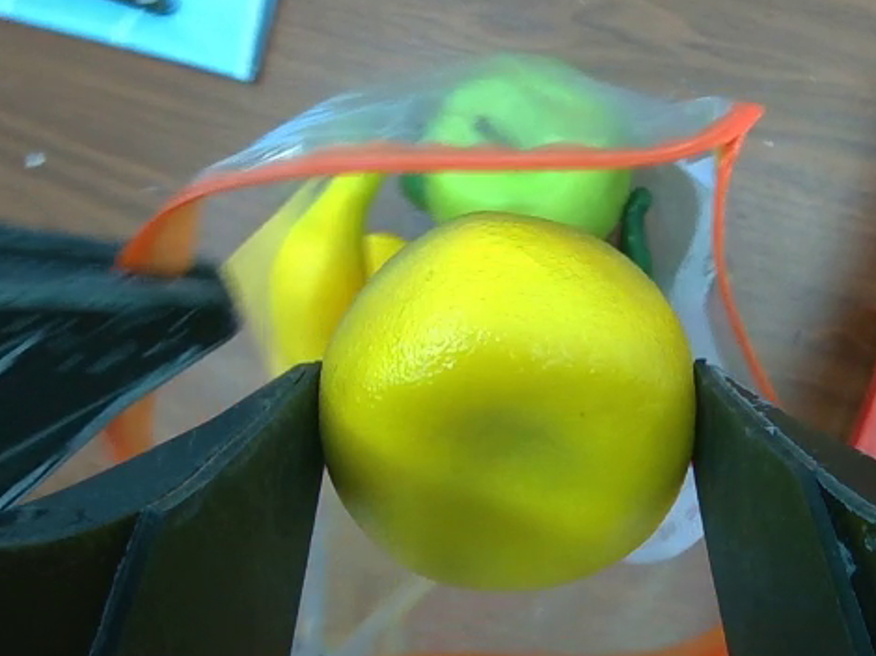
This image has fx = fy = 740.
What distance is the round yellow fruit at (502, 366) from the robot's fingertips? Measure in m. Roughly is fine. roughly 0.03 metres
